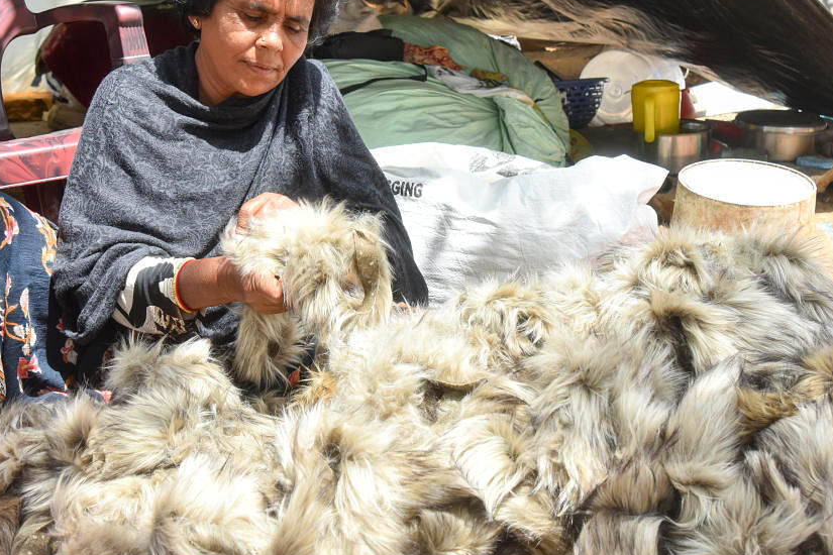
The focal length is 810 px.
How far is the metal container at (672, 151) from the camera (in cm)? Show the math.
Endpoints: (649, 160), (709, 127)
Physical size ≈ 36.3 cm
Size in the image = √((709 − 649)² + (160 − 127)²) = 68 px
Depth = focal length × physical size ÷ size in the image = 810 × 36.3 ÷ 68 = 432.4 cm
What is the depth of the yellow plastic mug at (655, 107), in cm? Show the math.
Endpoints: (651, 79), (651, 142)
Physical size ≈ 34.5 cm
Size in the image = 142 − 79 = 63 px
Depth = focal length × physical size ÷ size in the image = 810 × 34.5 ÷ 63 = 443.6 cm
